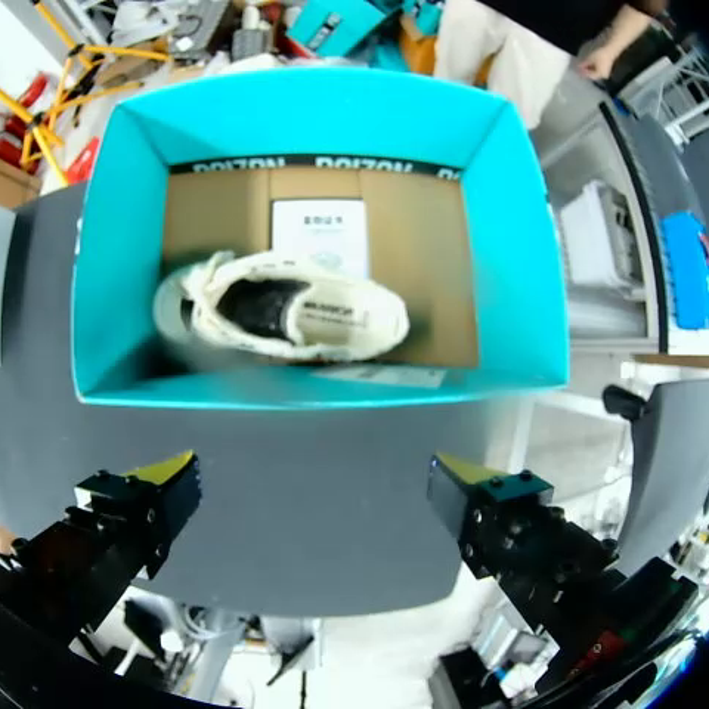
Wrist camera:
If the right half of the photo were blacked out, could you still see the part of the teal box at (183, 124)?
yes

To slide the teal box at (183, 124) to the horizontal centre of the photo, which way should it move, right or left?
right

